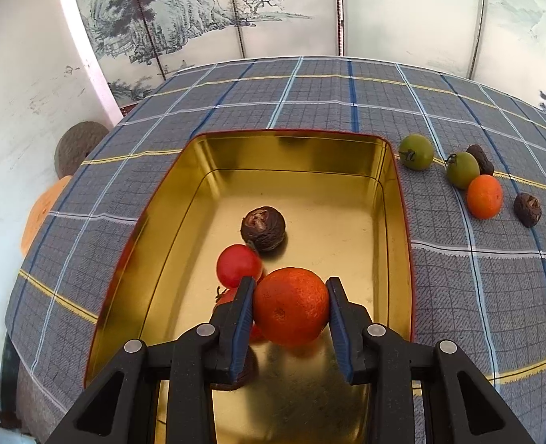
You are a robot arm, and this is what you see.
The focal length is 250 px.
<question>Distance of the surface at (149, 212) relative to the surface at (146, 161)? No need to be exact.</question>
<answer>16 cm</answer>
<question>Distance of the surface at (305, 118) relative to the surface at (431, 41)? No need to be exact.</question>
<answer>71 cm</answer>
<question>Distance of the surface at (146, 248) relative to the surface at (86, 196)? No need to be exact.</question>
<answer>21 cm</answer>
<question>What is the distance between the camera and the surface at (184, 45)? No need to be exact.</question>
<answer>92 cm</answer>
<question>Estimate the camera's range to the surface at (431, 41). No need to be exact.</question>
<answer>52 cm</answer>
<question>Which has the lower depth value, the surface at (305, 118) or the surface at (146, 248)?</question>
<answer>The surface at (146, 248)</answer>
